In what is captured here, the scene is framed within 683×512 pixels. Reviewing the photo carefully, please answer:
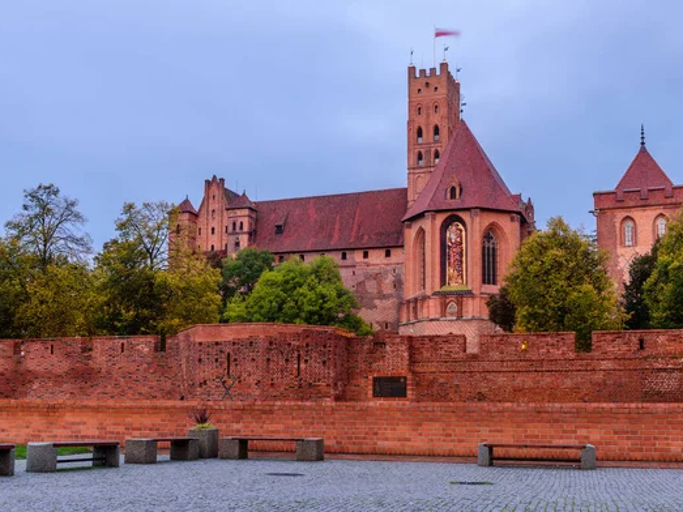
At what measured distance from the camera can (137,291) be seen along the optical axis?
40.5 metres

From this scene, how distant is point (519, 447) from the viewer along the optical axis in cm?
1888

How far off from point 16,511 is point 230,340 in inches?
569

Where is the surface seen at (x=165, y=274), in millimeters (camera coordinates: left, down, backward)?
(7393, 794, -41492)

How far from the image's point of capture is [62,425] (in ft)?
77.8

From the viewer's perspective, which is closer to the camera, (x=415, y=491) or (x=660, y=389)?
(x=415, y=491)

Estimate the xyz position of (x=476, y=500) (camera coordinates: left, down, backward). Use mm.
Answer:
(-1618, 2945, -11858)

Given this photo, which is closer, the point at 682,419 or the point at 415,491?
the point at 415,491

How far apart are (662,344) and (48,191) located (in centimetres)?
2965

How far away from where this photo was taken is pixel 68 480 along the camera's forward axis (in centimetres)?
1427

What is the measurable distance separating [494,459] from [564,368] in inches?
344

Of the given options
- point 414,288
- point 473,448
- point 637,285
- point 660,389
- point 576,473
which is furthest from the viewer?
point 414,288

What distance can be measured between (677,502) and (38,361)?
72.9ft

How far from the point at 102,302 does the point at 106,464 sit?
2363cm

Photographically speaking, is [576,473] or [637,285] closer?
[576,473]

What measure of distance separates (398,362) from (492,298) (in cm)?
3259

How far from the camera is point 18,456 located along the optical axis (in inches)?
778

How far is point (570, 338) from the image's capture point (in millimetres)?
26479

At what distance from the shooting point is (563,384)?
88.4ft

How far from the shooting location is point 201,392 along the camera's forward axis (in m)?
25.0

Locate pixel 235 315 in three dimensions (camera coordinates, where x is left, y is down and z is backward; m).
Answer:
(6.76, 3.80, -63.21)

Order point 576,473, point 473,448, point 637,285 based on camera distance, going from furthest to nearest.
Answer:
point 637,285, point 473,448, point 576,473

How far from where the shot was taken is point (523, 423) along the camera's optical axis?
20.1 metres
